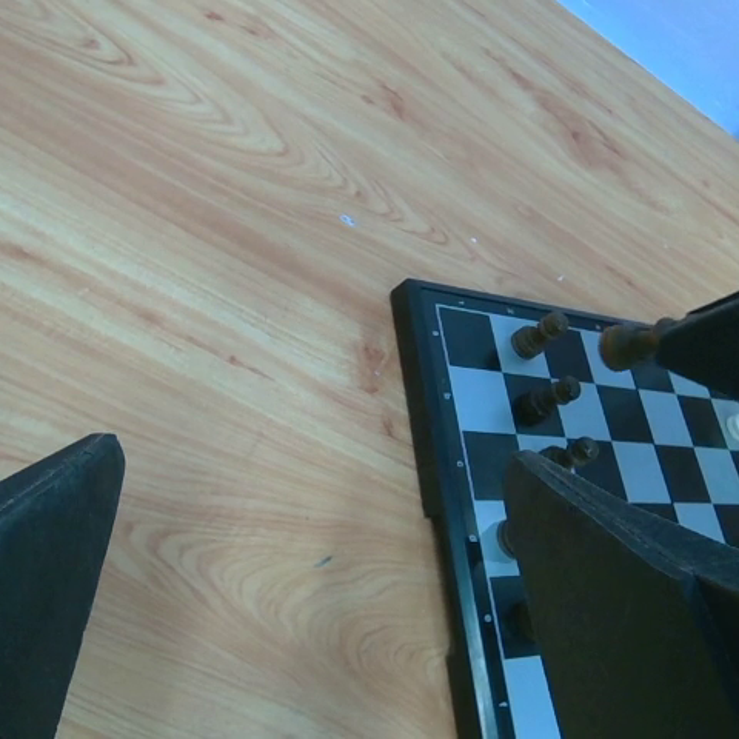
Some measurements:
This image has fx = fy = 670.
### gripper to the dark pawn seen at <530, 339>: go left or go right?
Right.

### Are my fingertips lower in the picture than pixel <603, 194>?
Yes.

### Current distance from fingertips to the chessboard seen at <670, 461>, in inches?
10.9 in.

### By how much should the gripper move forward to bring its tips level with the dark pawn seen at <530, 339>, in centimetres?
14.3 cm.

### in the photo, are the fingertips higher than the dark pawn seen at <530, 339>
No.

